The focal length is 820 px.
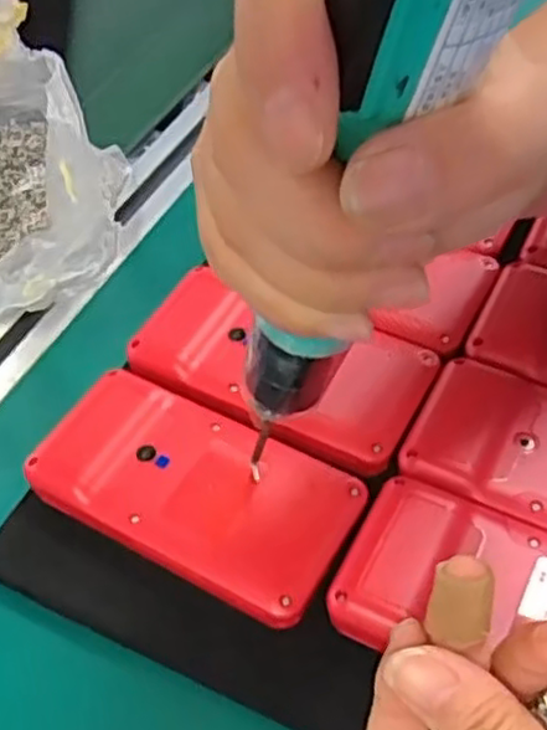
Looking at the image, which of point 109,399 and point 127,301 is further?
point 127,301

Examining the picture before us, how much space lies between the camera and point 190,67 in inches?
23.75

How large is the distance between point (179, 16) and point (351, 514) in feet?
1.525

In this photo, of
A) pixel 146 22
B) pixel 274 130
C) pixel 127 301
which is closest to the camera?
pixel 274 130

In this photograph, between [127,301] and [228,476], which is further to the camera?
[127,301]

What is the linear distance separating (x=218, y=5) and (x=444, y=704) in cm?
57.8

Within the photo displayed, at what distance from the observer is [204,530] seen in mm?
288

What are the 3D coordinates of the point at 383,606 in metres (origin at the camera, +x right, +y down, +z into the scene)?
(0.036, 0.080, 0.264)

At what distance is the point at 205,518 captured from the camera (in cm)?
29.1

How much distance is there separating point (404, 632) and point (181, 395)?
0.148 m

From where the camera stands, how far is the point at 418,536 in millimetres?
280

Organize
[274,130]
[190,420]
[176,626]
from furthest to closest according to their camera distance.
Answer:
[190,420], [176,626], [274,130]

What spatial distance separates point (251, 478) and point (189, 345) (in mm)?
70

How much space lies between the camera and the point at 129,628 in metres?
0.285

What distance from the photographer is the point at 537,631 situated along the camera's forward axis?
201 mm

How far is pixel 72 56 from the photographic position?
1.865ft

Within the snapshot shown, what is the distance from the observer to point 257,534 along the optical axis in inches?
11.34

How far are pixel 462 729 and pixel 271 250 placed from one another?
0.408 ft

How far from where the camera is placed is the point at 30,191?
0.415 m

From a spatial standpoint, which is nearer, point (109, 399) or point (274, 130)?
point (274, 130)

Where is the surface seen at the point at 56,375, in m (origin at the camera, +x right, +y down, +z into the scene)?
(-0.099, 0.006, 0.370)

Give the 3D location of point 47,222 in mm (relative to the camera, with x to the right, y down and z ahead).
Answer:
(-107, -66, 394)

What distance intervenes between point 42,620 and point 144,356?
11.3cm
